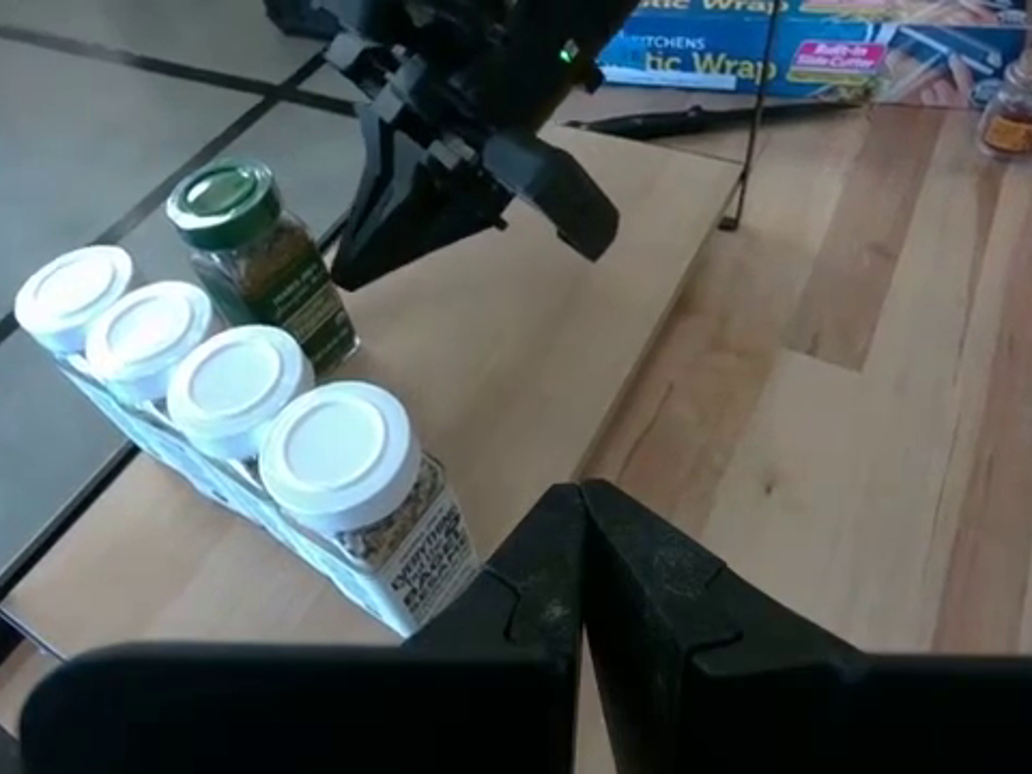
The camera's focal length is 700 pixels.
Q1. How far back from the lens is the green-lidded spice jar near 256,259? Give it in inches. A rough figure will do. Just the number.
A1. 12

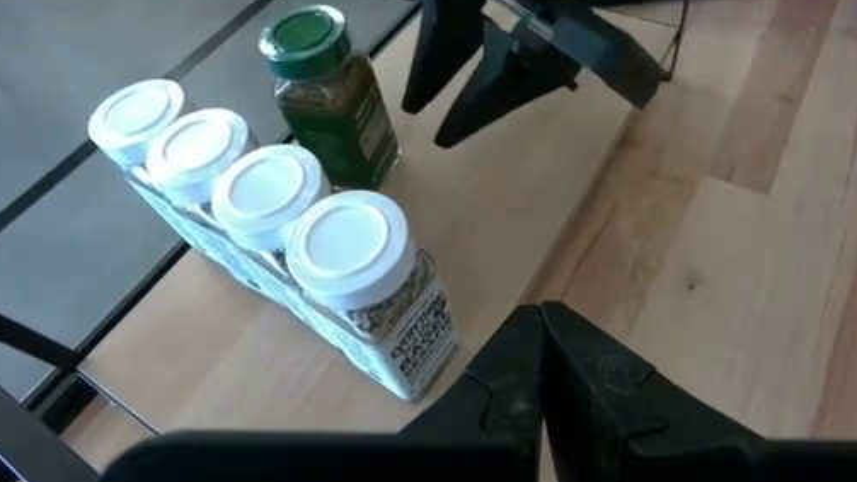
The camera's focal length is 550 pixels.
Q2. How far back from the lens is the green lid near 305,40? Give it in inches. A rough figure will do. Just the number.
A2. 11

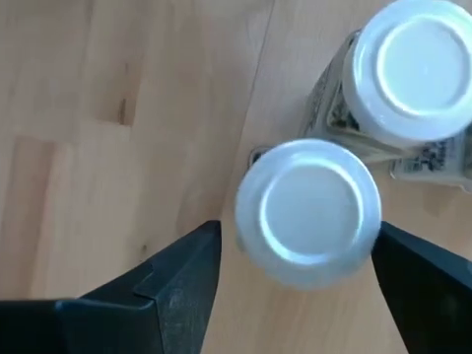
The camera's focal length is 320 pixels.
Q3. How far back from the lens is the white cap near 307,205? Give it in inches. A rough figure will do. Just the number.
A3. 4

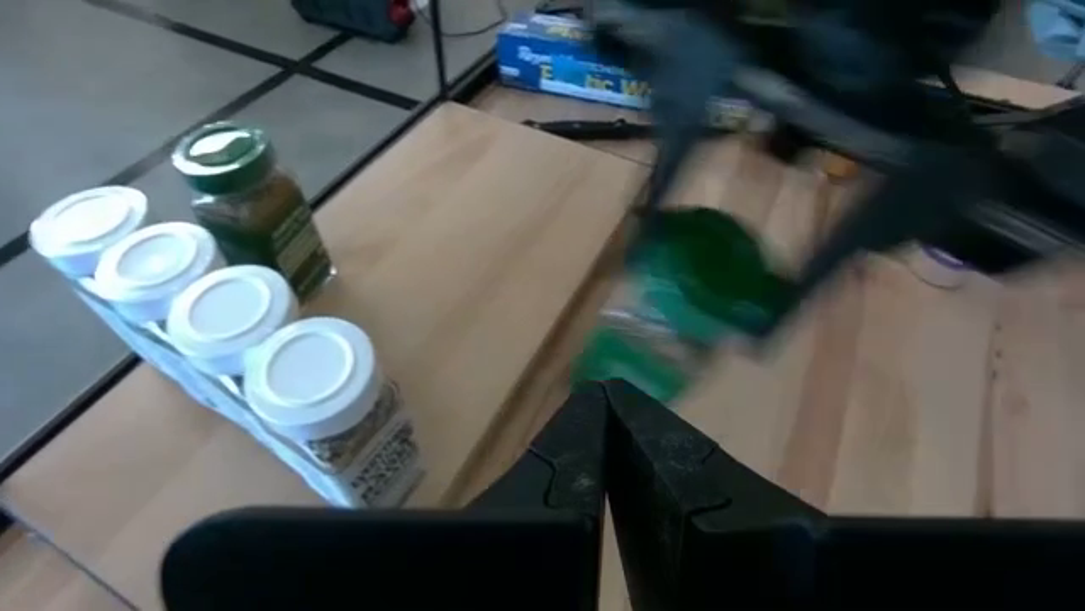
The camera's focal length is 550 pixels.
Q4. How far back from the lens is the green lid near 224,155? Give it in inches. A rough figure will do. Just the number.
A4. 10

